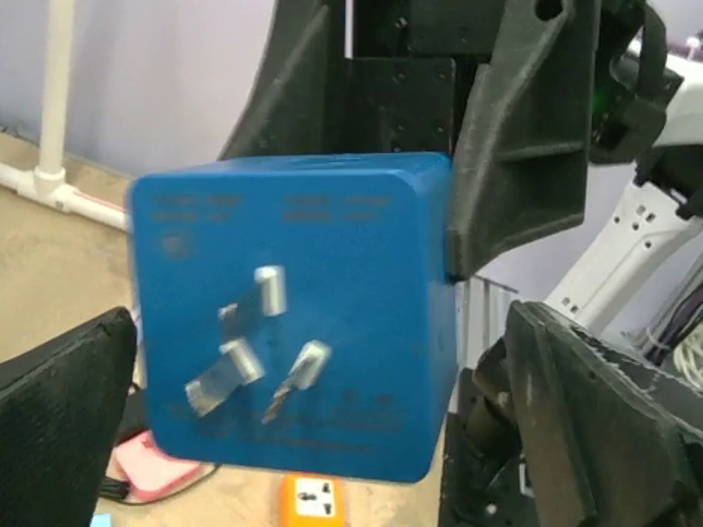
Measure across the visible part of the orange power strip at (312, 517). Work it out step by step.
Real span ≈ 5.4 cm
Opposite edges: (281, 517), (344, 517)
Apparent span = 344 - 281 = 63 px
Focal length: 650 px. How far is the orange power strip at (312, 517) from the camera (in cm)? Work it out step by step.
Distance from the camera = focal length × real span / apparent span = 650 × 5.4 / 63 = 55.7 cm
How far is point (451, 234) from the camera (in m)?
0.14
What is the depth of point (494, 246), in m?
0.16
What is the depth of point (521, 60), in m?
0.17
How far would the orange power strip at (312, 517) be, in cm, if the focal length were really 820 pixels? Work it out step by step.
Distance from the camera = focal length × real span / apparent span = 820 × 5.4 / 63 = 70.3 cm
